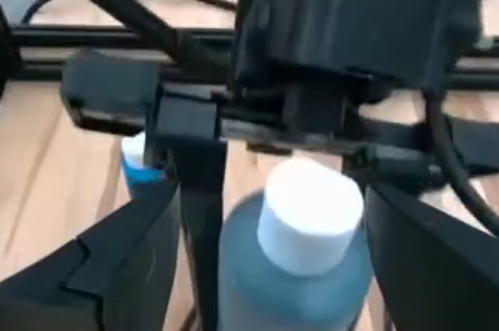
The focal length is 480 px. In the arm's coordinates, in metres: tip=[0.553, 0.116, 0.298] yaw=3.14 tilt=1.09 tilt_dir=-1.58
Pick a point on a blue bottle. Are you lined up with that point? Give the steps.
Blue bottle: at (295, 269)
Going straight down, the gripper lands at: (264, 271)
Gap right in the image ≈ 0.008 m
Gap up in the image ≈ 0.000 m
Image right, in the arm's axes = (cos(yaw), sin(yaw)) = (cos(3.14), sin(3.14)) = (-1.000, 0.002)
Image up, in the arm's axes = (-sin(yaw), cos(yaw)) = (-0.002, -1.000)
Move = gap right × image right + gap up × image up = 0.008 × (-1.000, 0.002) + 0.000 × (-0.002, -1.000) = (-0.008, 0.000) m
Target = tip + move = (0.553, 0.116) + (-0.008, 0.000) = (0.545, 0.116) m
Distance to move = √((-0.008)² + 0.000²) = 0.008 m
Lined up (within 0.02 m)? 0.008 < 0.02, so yes
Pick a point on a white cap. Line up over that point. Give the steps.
White cap: at (311, 212)
Going straight down, the gripper lands at: (264, 271)
Gap right in the image ≈ 0.011 m
Gap up in the image ≈ 0.009 m
Image right, in the arm's axes = (cos(yaw), sin(yaw)) = (cos(3.14), sin(3.14)) = (-1.000, 0.002)
Image up, in the arm's axes = (-sin(yaw), cos(yaw)) = (-0.002, -1.000)
Move = gap right × image right + gap up × image up = 0.011 × (-1.000, 0.002) + 0.009 × (-0.002, -1.000) = (-0.011, -0.009) m
Target = tip + move = (0.553, 0.116) + (-0.011, -0.009) = (0.542, 0.107) m
Distance to move = √((-0.011)² + (-0.009)²) = 0.014 m
Already lined up (within 0.02 m)? 0.014 < 0.02, so yes
